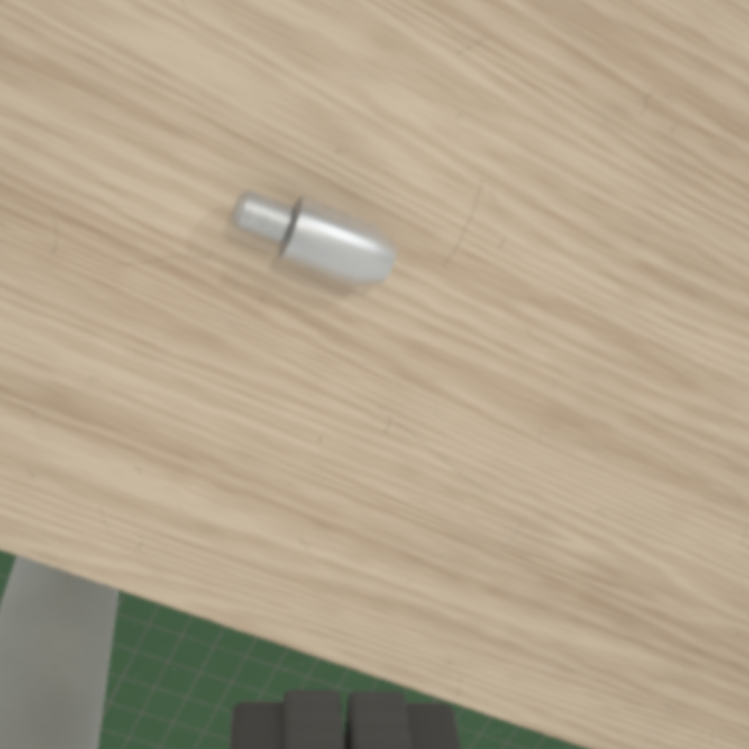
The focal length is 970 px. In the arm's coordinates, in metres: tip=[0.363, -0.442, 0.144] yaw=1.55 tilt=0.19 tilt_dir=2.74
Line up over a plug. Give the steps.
Plug: at (318, 238)
Going straight down, the gripper lands at: (267, 338)
Error right in the image ≈ 0.011 m
Error up in the image ≈ 0.030 m
Image right, in the arm's axes = (cos(yaw), sin(yaw)) = (cos(1.55), sin(1.55)) = (0.021, 1.000)
Image up, in the arm's axes = (-sin(yaw), cos(yaw)) = (-1.000, 0.021)
Move = error right * image right + error up * image up = 0.011 * (0.021, 1.000) + 0.030 * (-1.000, 0.021) = (-0.030, 0.012) m
Goal = tip + move = (0.363, -0.442) + (-0.030, 0.012) = (0.333, -0.430) m
Distance to move = sqrt((-0.030)^2 + 0.012^2) = 0.032 m
Lined up before moving (within 0.02 m)? 0.032 >= 0.02, so no
